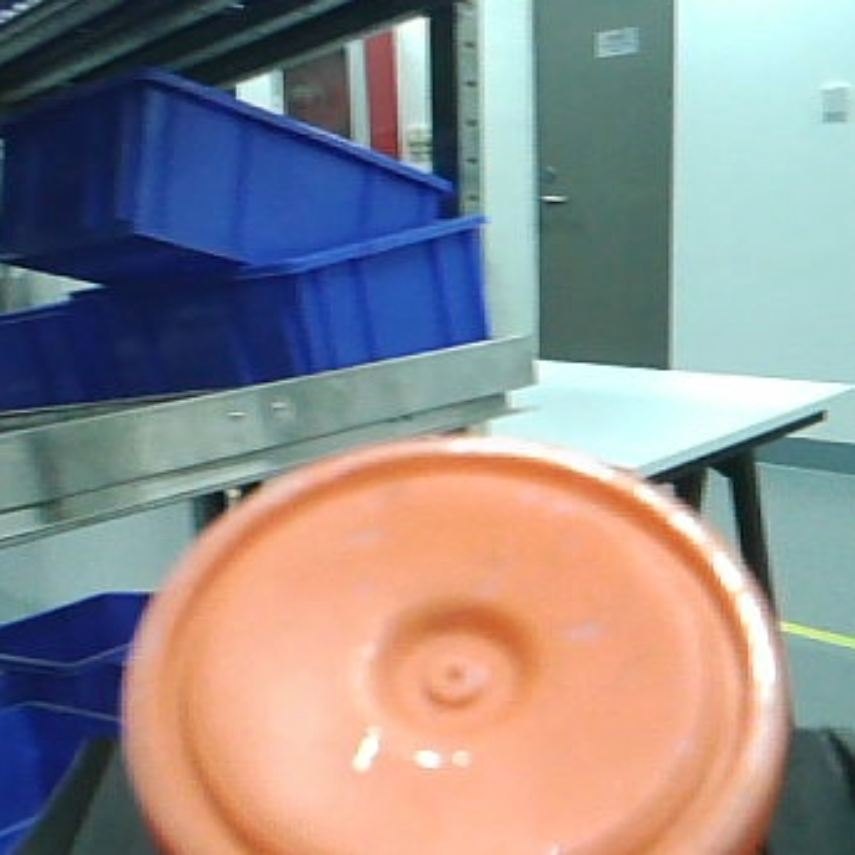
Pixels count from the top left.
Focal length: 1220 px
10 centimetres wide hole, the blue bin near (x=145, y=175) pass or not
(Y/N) N.
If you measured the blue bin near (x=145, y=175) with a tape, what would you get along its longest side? 39.7 centimetres.
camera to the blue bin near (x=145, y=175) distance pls 111.7 centimetres.
